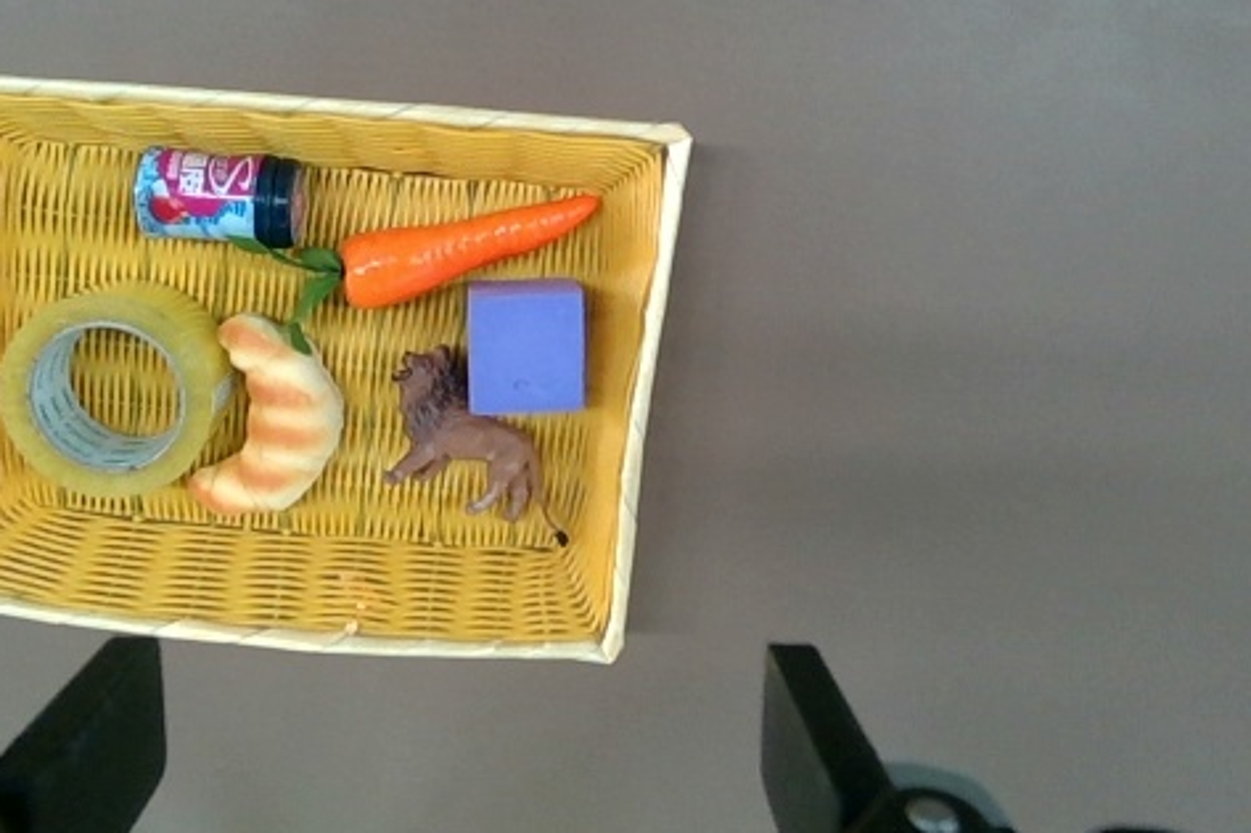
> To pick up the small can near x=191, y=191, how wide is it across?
4.2cm
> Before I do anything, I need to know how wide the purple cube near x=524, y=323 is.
5.8cm
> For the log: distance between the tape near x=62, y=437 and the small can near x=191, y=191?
15.5cm
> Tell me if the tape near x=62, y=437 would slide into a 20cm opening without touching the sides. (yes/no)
yes
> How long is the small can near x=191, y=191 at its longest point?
8.4cm
